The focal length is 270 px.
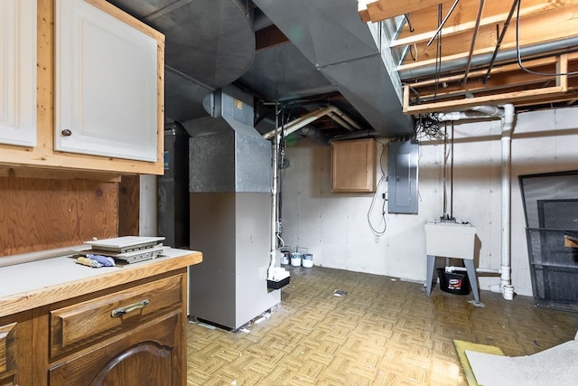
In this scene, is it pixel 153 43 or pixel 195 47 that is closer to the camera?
pixel 153 43

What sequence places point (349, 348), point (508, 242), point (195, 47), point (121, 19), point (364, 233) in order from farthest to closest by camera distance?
point (364, 233) > point (508, 242) > point (349, 348) > point (195, 47) > point (121, 19)

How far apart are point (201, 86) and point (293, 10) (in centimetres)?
110

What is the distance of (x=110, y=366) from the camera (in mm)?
945

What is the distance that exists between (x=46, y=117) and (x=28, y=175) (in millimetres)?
348

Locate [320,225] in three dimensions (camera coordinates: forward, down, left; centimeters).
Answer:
(488, 59, -56)

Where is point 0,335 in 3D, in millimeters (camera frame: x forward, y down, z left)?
(696, 368, 745)

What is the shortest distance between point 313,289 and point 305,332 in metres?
1.15

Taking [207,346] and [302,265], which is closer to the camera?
[207,346]

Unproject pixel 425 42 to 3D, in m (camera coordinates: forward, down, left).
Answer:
(2.04, -1.14, -1.03)

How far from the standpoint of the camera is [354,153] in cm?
430

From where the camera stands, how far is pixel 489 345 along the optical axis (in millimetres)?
2248

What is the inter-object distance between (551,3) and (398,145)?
2.65m

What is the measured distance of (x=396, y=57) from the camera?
2094mm

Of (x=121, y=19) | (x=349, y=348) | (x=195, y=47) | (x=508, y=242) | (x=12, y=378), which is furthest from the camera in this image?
(x=508, y=242)

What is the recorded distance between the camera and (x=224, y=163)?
8.00 feet

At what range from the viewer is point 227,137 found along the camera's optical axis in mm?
2418

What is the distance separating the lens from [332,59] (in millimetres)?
1746

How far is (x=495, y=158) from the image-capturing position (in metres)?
3.62

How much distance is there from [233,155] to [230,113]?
42cm

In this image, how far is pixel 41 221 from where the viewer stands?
47.0 inches

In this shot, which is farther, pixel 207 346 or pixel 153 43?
pixel 207 346

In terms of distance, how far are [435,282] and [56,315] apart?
4180mm
